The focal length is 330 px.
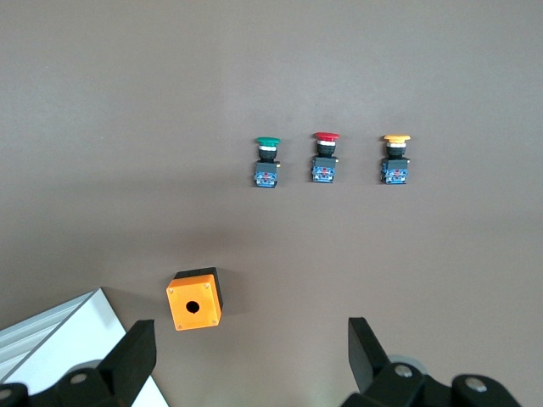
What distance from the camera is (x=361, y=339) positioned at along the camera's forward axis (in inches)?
4.99

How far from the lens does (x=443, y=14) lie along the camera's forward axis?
1.605ft

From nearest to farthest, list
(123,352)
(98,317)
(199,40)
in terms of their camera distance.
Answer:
(123,352) < (199,40) < (98,317)

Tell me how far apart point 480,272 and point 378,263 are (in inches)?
7.33

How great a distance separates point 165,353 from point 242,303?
0.587 ft

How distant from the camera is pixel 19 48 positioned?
0.496m

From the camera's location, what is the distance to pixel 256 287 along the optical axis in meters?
0.586

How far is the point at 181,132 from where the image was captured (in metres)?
0.526

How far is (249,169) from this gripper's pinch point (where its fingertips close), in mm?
395

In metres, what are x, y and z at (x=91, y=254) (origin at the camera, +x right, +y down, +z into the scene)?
(-0.319, 0.087, 0.570)

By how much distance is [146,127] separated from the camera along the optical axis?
0.523m

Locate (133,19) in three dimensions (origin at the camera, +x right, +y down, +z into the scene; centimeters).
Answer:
(-21.0, -27.8, 48.8)

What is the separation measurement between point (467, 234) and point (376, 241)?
16.0 cm

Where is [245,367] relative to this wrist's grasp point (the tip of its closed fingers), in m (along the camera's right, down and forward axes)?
(-0.042, 0.251, 0.458)

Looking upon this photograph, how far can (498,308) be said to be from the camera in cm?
59.9

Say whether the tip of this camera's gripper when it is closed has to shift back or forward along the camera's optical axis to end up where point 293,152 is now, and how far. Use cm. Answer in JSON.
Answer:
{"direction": "forward", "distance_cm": 37.0}

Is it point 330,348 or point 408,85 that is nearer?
point 408,85

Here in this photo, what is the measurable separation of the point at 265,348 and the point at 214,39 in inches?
21.25

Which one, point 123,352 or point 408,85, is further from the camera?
point 408,85

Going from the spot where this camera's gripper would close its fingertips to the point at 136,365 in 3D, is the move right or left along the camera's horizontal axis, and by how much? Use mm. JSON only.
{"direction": "left", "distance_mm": 43}

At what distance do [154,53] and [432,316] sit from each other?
2.145 ft

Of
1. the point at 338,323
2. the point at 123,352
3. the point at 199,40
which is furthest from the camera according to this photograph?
the point at 338,323

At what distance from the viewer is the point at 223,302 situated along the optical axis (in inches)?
23.30

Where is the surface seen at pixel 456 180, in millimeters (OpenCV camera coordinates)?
(307, -41, 546)

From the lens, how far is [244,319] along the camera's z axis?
599 mm

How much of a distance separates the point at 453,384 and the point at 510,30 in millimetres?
594

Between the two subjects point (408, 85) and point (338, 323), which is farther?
point (338, 323)
